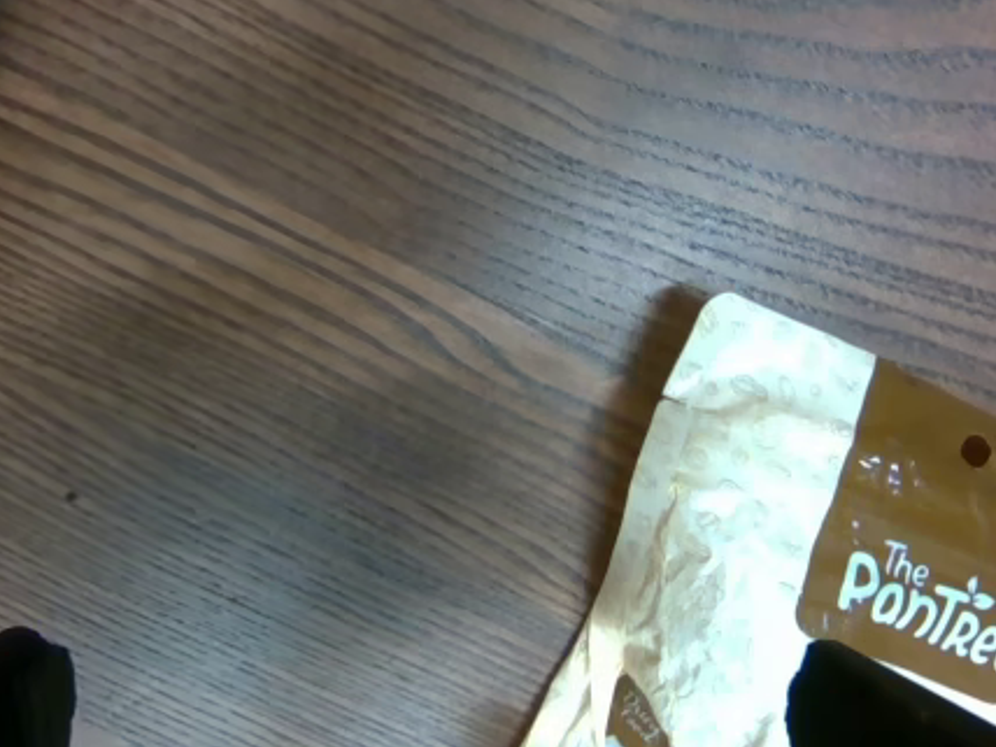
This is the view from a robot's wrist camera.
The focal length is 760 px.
Looking at the image, does the brown pouch sit to the right of the end effector? Yes or no? yes
How far does the hand have to reach forward to get level with the brown pouch? Round it. Write numbers in words. three inches
